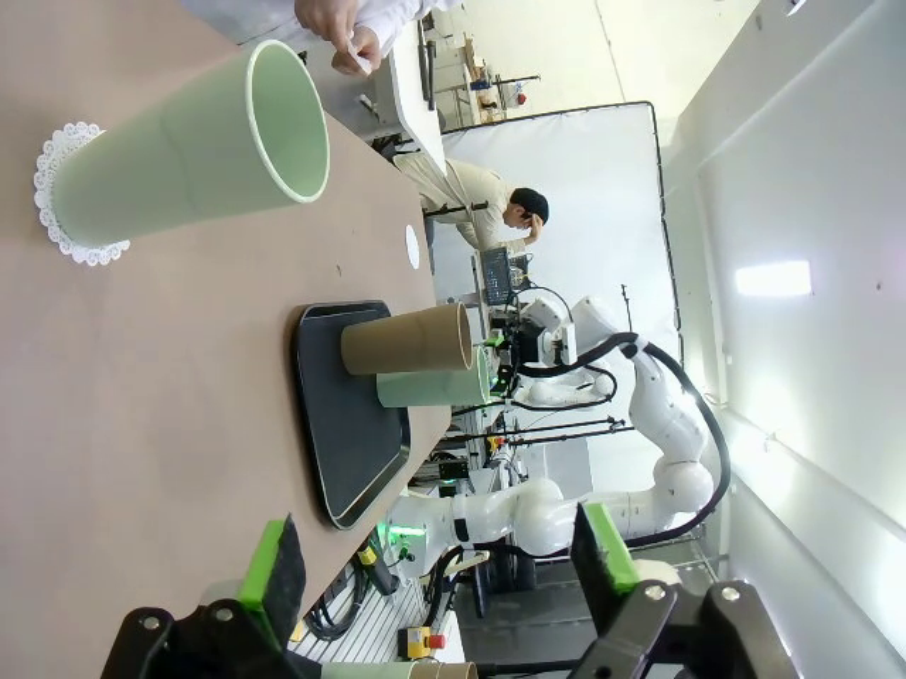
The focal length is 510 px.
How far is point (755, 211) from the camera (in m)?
2.897
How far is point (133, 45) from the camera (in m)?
0.293
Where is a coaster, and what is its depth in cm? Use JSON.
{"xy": [67, 140], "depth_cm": 24.0}
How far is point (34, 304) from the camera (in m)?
0.219
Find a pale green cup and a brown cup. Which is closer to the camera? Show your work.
Pale green cup: at (234, 144), depth ≈ 19.8 cm
Brown cup: at (429, 338), depth ≈ 60.2 cm
Comparison: 19.8 < 60.2
Answer: pale green cup
